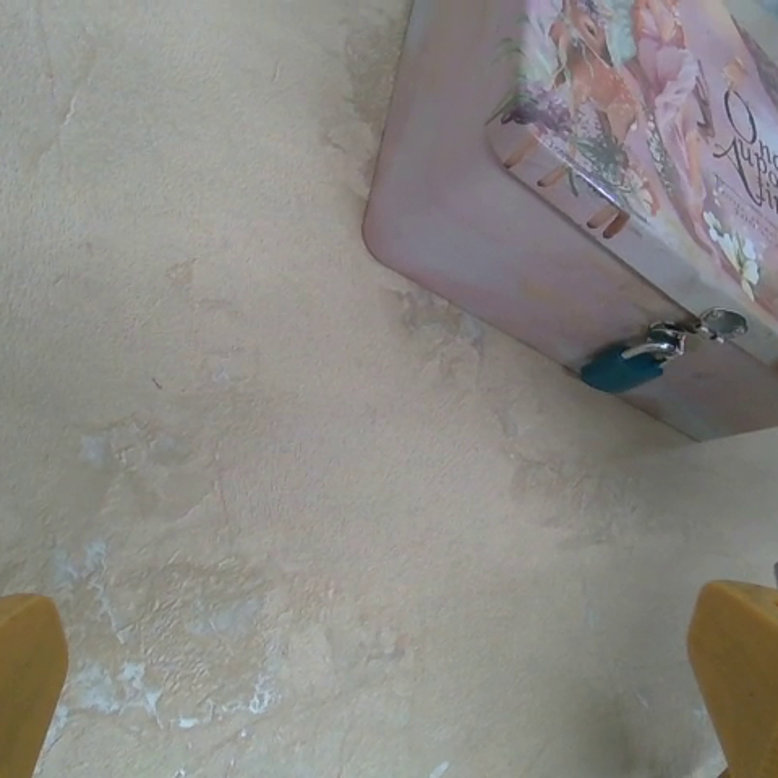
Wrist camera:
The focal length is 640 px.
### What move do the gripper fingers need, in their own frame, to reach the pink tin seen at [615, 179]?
7.4 cm to the right, 4.3 cm up and 14.1 cm forward.

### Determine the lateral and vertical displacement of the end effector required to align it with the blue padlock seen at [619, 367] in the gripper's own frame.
10.2 cm to the right and 3.8 cm down.

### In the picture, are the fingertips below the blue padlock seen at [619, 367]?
Yes.

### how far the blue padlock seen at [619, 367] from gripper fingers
Roughly 20.8 cm.

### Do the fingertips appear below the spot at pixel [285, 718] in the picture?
No.

